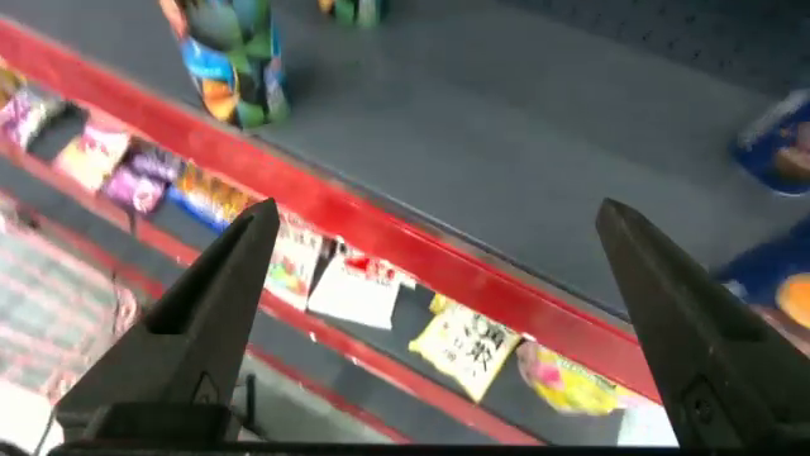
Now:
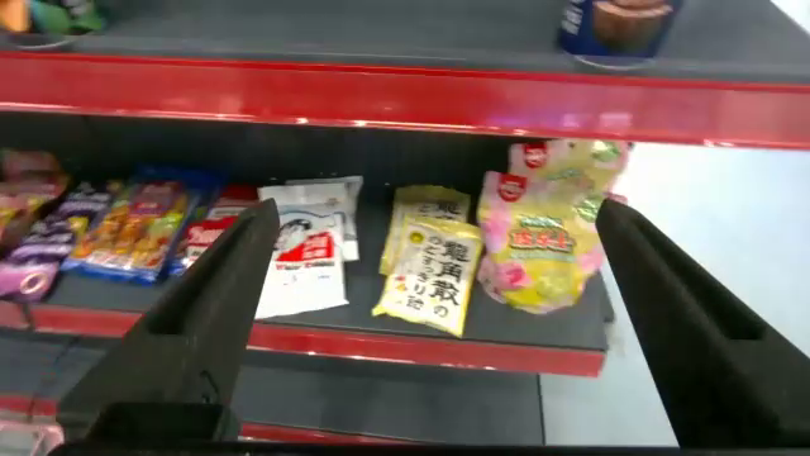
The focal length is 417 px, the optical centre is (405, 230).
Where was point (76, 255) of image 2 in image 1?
[180, 185]
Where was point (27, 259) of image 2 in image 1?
[141, 173]
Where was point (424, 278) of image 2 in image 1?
[467, 333]
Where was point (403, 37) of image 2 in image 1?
[527, 235]
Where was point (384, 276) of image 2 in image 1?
[432, 314]
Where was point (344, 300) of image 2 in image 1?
[389, 323]
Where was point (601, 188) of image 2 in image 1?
hidden
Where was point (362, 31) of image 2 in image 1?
[491, 208]
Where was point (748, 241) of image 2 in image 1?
out of view
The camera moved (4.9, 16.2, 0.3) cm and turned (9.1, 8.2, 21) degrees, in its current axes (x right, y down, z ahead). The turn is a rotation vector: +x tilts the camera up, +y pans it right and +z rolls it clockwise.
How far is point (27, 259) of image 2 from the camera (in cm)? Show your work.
In image 1: (141, 173)
Lens distortion: small
Corrected for the turn = (141, 173) rotated by (-9.1, -8.2, -21) degrees = (55, 358)
Shift in y = 358 - 259 = 99 px
Pixels from centre = 358 - 230 = 128 px
Depth = (focal length × move down - pixels from centre × move ahead) / shift = (417 × 16.2 - 128 × 0.3) / 99 = (6755.4 - 38.4) / 99 = 6717 / 99 = 67.8 cm
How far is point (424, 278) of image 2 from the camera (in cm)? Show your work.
In image 1: (467, 333)
Lens distortion: small
Corrected for the turn = (467, 333) rotated by (-9.1, -8.2, -21) degrees = (456, 383)
Shift in y = 383 - 278 = 105 px
Pixels from centre = 383 - 230 = 153 px
Depth = (focal length × move down - pixels from centre × move ahead) / shift = (417 × 16.2 - 153 × 0.3) / 105 = (6755.4 - 45.9) / 105 = 6709.5 / 105 = 63.9 cm
